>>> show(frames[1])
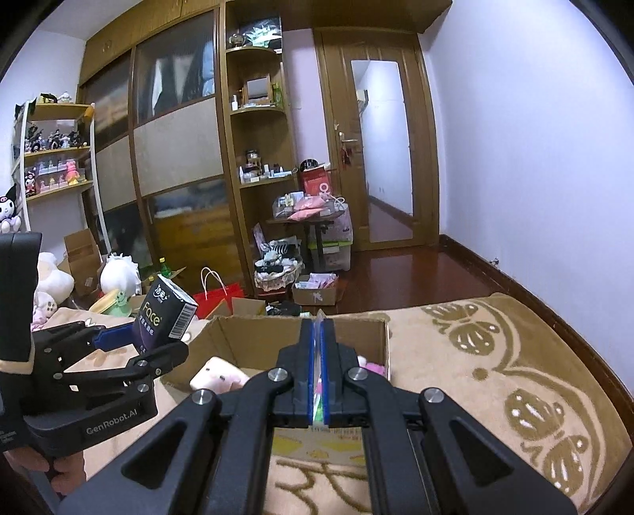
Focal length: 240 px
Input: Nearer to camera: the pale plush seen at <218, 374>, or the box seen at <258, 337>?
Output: pale plush
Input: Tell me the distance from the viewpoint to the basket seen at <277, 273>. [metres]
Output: 1.32
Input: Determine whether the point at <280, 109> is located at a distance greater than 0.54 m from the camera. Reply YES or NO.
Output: YES.
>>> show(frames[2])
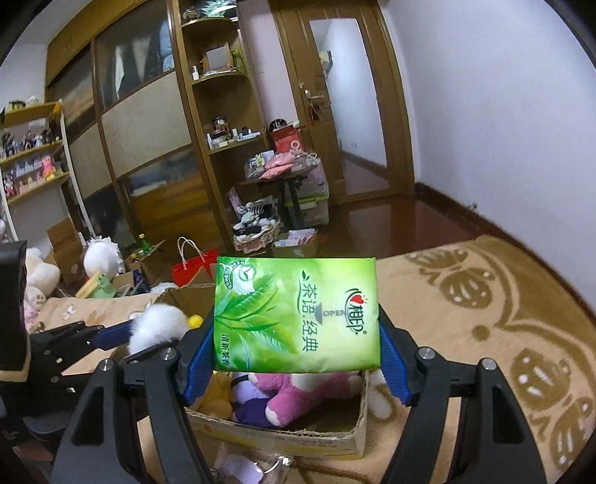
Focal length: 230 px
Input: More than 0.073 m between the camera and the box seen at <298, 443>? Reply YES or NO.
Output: YES.
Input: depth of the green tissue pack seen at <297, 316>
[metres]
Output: 0.09
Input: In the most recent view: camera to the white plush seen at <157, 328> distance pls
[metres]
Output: 0.14
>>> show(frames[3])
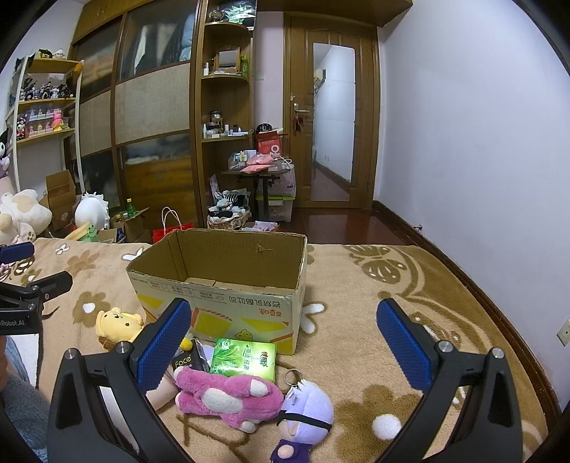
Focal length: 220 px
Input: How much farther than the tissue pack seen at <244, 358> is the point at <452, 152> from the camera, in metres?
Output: 0.75
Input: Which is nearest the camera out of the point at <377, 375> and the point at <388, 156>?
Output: point at <377, 375>
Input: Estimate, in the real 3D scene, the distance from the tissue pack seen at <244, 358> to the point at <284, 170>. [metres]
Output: 1.26
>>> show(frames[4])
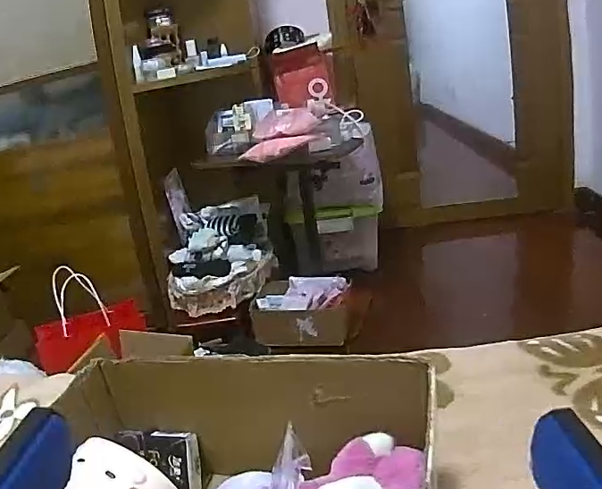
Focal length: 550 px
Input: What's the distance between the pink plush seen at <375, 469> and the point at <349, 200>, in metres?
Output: 1.35
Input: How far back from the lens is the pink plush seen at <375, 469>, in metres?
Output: 0.31
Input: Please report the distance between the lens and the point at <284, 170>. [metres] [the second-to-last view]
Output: 1.35
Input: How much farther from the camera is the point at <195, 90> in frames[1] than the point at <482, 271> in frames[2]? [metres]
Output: 0.77
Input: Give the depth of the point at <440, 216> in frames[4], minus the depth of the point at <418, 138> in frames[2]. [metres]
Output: 0.46
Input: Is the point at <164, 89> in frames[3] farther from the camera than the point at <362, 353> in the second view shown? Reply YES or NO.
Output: YES.
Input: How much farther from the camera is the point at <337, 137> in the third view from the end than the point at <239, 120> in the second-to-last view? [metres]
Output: 0.34
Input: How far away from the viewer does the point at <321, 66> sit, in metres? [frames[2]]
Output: 1.44
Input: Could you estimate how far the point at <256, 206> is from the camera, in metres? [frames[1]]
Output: 1.51
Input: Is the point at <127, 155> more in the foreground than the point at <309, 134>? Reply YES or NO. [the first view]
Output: YES.
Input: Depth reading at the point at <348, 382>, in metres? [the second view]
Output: 0.18
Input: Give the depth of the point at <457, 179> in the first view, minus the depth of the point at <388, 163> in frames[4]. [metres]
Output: -0.41
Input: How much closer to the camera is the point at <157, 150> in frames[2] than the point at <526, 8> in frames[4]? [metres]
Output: 0.67
